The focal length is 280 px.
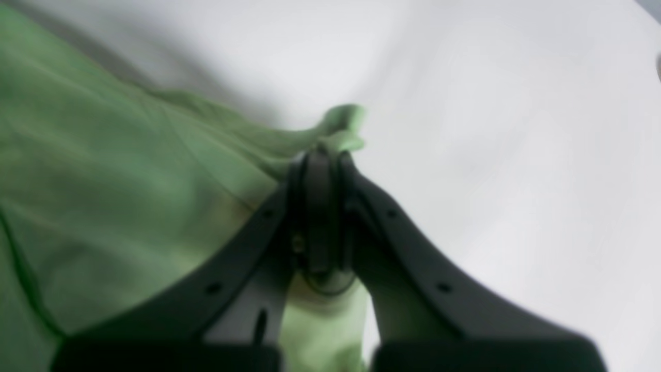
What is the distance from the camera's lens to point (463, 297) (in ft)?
0.182

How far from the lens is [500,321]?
0.050 meters

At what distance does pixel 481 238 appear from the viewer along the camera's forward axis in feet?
0.801
